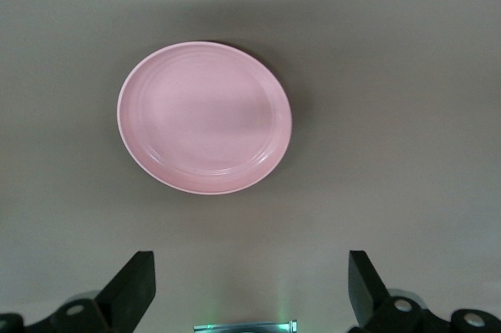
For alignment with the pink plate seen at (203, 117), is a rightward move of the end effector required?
no
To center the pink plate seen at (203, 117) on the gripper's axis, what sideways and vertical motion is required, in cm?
left by 7.5 cm, up by 6.2 cm
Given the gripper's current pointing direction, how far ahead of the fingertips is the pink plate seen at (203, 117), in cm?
about 24.0 cm
